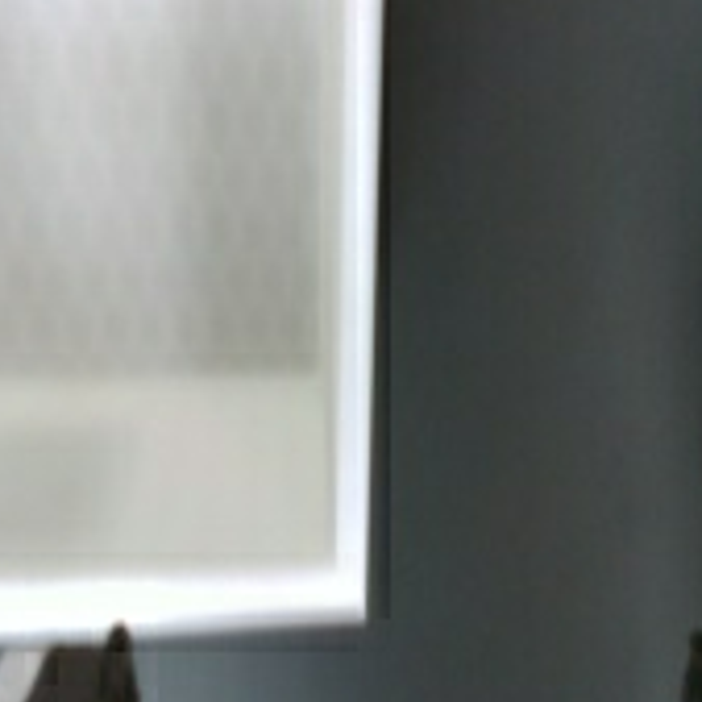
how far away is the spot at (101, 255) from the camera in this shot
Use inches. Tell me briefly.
Seen from the camera, the spot at (101, 255) lies at a depth of 5.3 inches.

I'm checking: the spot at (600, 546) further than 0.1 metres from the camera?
yes

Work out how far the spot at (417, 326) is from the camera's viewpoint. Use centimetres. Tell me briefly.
Relative to the camera, the spot at (417, 326) sits at a depth of 14.4 centimetres.

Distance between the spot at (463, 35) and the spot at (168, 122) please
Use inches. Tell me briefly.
As the crow flies, the spot at (463, 35) to the spot at (168, 122) is 2.3 inches.

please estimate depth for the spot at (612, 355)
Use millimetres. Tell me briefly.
Relative to the camera, the spot at (612, 355) sits at a depth of 150 millimetres.

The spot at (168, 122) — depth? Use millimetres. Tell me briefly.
In this image, the depth of the spot at (168, 122) is roughly 129 millimetres.

